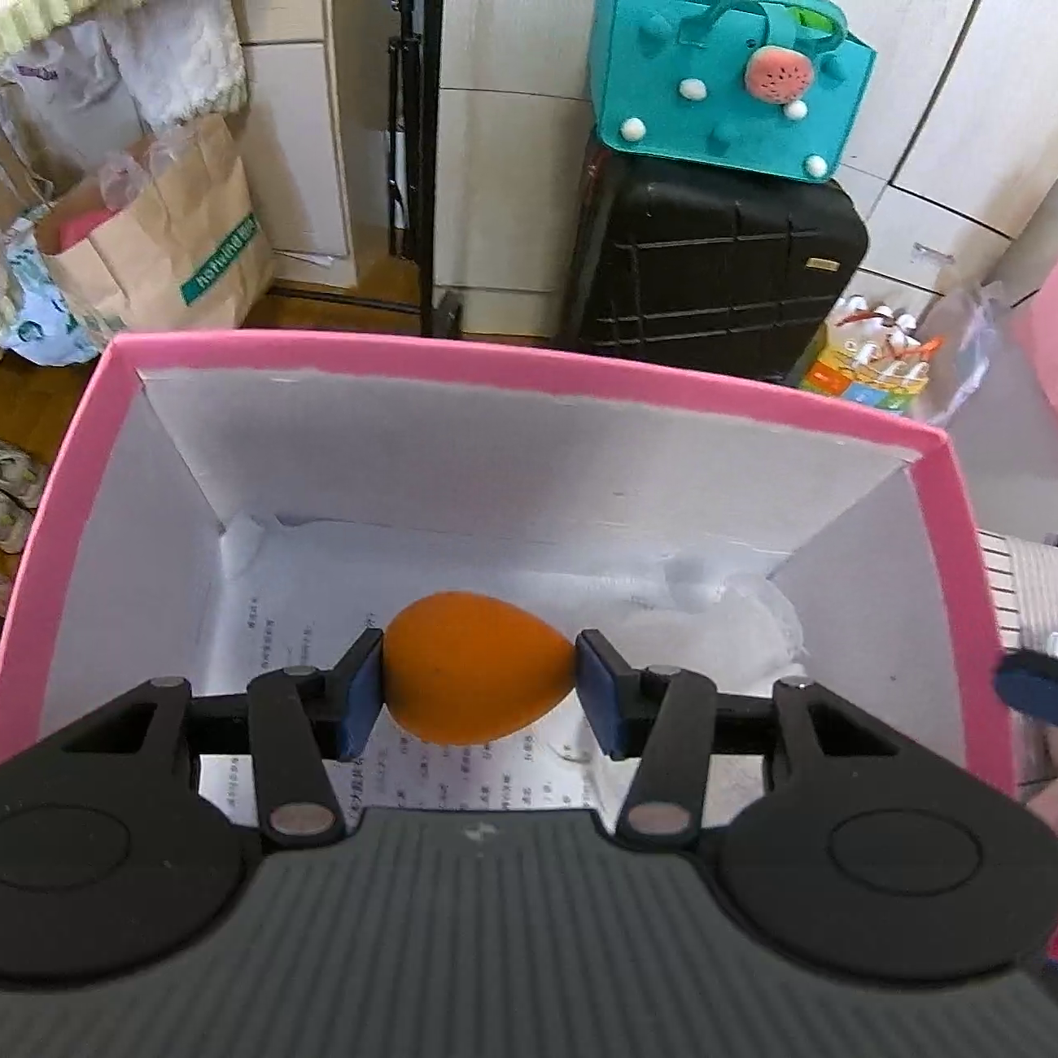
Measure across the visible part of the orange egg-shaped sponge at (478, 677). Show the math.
Actual size ≈ 3.6 cm
Edges: (478, 595), (478, 743)
Size in the image = 743 − 595 = 148 px
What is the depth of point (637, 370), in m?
0.12
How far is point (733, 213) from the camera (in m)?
0.57
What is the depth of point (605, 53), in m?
0.46
